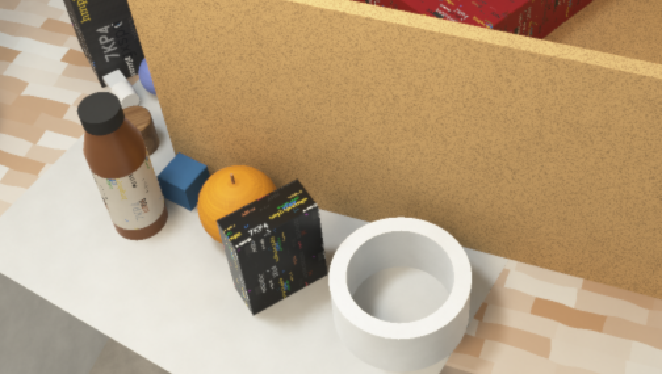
d(the bottle @ (121, 168), the point at (125, 248)):
9 cm
d(the point at (36, 340), the point at (175, 181)):
75 cm
d(the point at (361, 193), the point at (184, 100)):
15 cm
d(the point at (372, 351), the point at (174, 272)):
18 cm
camera-to-bottle @ (121, 168) distance:
71 cm
lens-to-point at (174, 272) distance:
75 cm
